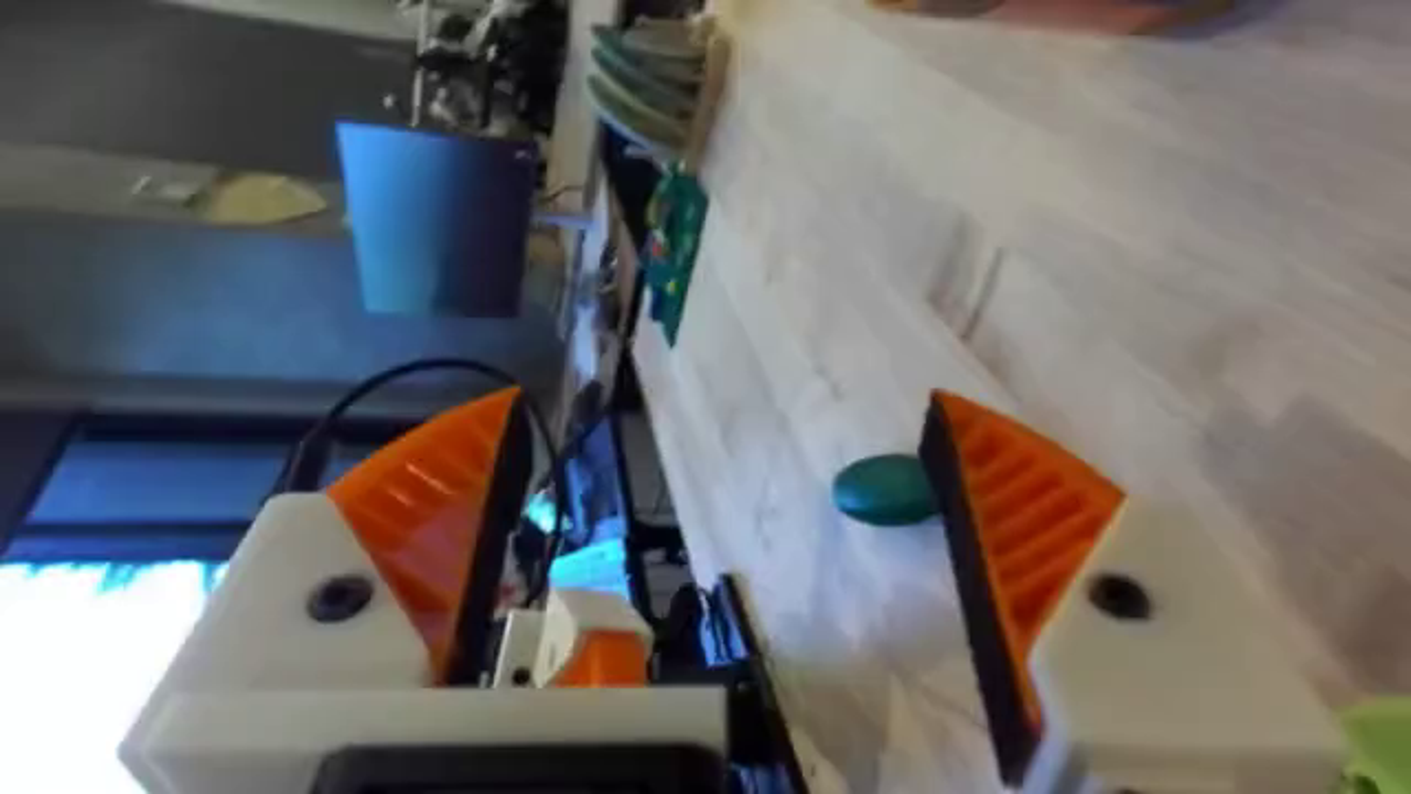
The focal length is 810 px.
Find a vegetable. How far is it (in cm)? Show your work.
Position in the image: (887, 486)
Opposite edges: (886, 455), (886, 526)
Apparent size = 526 - 455 = 71 px
Physical size ~ 3.3 cm
Depth = focal length * physical size / apparent size = 810 * 3.3 / 71 = 37.6 cm
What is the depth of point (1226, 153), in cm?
24.8
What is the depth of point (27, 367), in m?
2.11
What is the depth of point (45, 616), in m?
1.99
